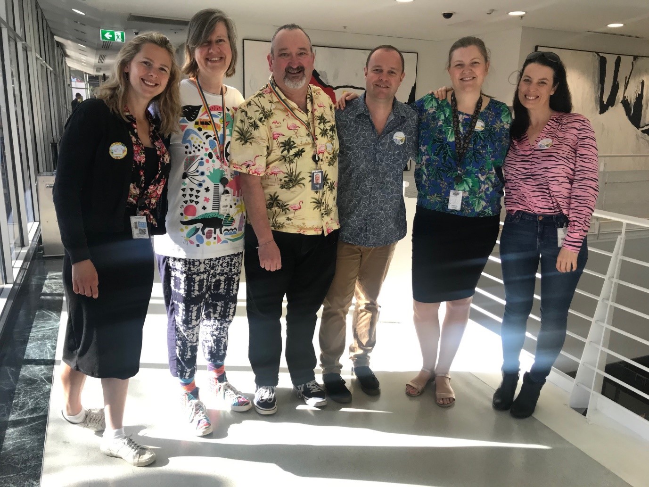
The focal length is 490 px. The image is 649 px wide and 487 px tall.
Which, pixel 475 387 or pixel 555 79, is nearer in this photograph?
pixel 555 79

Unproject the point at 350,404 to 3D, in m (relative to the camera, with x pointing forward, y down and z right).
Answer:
(2.55, 0.84, 0.14)

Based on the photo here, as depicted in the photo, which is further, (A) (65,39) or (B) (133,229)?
(A) (65,39)

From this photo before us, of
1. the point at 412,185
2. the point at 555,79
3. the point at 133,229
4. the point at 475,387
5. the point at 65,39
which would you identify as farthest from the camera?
the point at 65,39

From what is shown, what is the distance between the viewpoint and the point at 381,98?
228cm

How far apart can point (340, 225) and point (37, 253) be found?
4.40 meters

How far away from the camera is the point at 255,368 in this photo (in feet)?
8.04

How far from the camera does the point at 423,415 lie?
249cm

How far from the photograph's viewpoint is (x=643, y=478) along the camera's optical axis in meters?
2.05

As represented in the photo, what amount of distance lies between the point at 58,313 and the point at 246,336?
155 cm

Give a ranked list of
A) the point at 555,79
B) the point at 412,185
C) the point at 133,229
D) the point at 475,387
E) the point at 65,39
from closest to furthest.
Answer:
the point at 133,229, the point at 555,79, the point at 475,387, the point at 412,185, the point at 65,39

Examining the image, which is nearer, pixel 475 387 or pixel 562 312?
pixel 562 312

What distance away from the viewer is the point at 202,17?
2.06 m

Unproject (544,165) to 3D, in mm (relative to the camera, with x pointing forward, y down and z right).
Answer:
(2234, -357, 1003)

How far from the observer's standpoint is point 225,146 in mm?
2104

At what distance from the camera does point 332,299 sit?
8.33 feet

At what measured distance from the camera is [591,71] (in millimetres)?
8297

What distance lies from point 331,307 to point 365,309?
0.72 ft

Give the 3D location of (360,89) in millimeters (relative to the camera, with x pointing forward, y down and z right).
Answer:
(9023, -2837, 659)

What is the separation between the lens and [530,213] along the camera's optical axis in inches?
90.6

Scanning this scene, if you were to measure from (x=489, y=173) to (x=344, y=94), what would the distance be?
80 cm

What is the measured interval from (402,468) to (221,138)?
160cm

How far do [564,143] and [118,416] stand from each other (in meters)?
2.26
